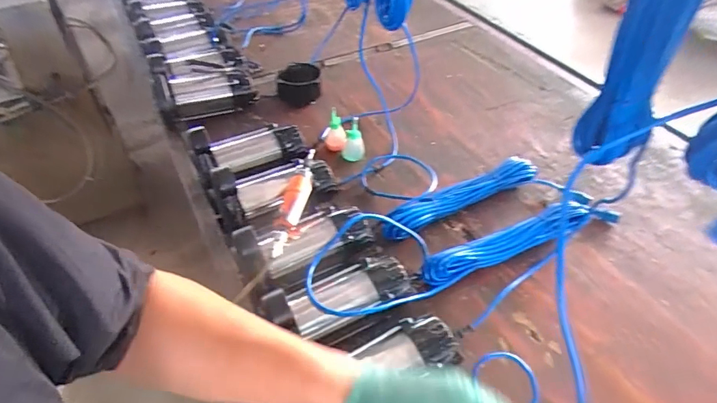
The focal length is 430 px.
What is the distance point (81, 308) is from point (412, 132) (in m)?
0.844

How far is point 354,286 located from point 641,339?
1.592 feet

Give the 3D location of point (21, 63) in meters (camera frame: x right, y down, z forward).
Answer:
(-1.002, -0.411, 1.265)

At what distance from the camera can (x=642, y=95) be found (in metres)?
0.448

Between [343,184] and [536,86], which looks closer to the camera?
[343,184]

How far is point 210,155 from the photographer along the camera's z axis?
0.823m

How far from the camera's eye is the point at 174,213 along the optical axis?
1891mm

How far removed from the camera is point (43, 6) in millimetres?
1187

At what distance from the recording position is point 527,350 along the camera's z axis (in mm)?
692

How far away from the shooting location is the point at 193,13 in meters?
1.309

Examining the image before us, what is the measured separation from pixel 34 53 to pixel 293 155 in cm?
94.9

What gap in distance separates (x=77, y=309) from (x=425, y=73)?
1051 mm

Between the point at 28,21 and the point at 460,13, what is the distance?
1314 mm

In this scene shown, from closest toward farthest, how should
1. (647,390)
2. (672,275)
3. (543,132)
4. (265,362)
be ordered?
(265,362), (647,390), (672,275), (543,132)

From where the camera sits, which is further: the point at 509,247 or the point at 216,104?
the point at 216,104

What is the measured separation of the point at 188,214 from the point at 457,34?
1336mm

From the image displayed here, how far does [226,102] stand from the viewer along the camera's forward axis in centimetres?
105.9

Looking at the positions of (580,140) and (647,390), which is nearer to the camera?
(580,140)

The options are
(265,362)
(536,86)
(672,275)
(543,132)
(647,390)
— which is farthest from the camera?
(536,86)

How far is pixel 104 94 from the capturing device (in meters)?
1.759

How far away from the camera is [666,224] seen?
856 mm

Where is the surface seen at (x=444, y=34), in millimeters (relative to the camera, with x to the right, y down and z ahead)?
(274, -535, 1362)

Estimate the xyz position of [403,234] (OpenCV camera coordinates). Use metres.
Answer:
(0.084, 0.063, 0.798)
